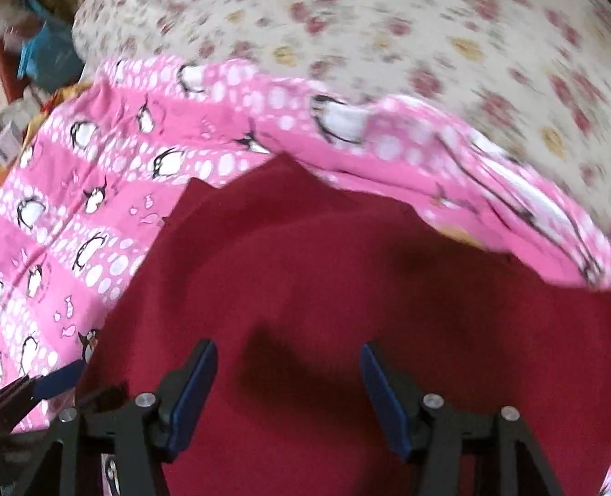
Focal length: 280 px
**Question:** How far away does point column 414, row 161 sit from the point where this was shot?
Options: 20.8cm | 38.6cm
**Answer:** 20.8cm

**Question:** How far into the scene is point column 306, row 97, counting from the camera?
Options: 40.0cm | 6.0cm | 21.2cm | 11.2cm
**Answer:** 21.2cm

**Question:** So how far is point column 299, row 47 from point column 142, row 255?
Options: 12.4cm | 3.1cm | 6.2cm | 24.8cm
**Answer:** 24.8cm

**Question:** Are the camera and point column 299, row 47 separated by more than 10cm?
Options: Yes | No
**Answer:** Yes

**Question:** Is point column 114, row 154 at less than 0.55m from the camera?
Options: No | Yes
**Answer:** Yes

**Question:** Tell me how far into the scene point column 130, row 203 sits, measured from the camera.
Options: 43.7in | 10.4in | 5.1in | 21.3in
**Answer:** 10.4in

